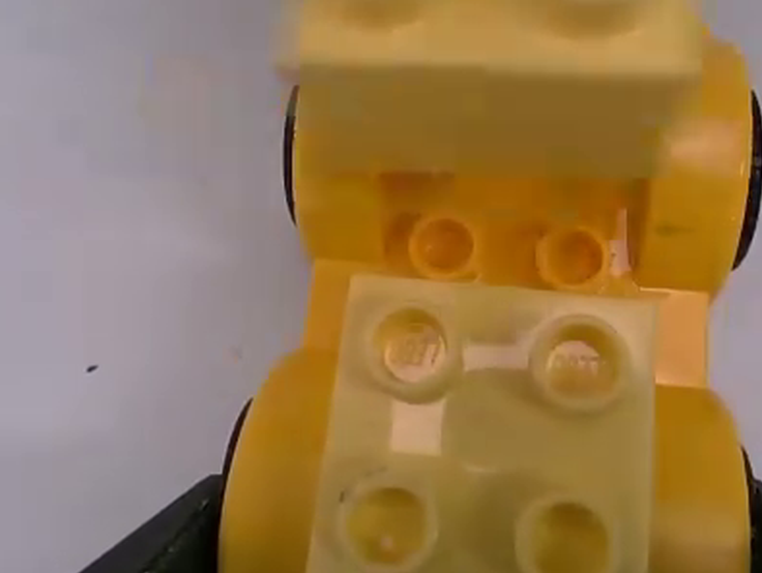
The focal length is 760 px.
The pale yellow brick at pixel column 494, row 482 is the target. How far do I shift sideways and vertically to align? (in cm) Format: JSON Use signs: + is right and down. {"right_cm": 0.2, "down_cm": -2.2}
